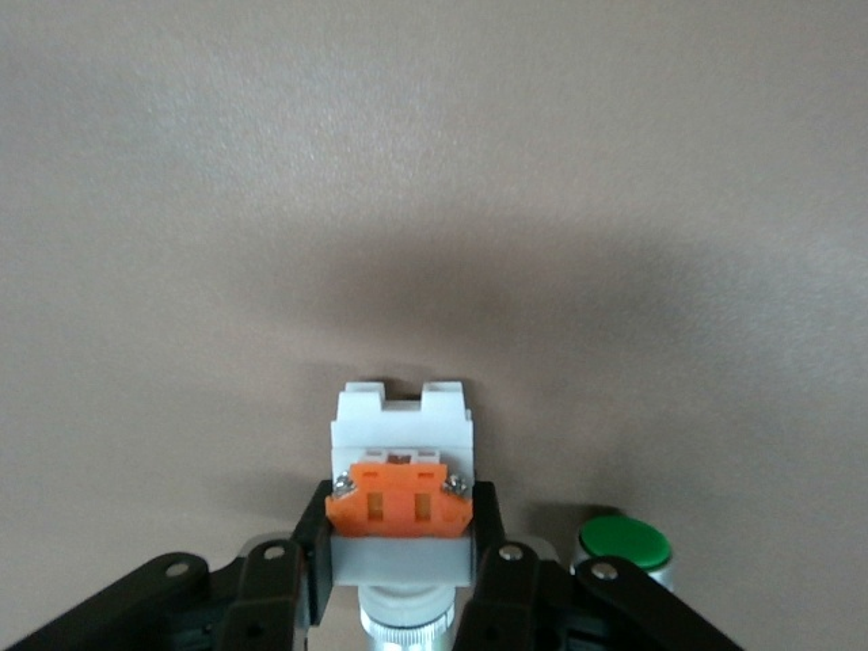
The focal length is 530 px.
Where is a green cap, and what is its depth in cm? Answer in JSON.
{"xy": [621, 536], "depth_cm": 15.2}
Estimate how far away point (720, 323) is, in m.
0.152
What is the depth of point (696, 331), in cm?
15.3
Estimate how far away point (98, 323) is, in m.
0.156
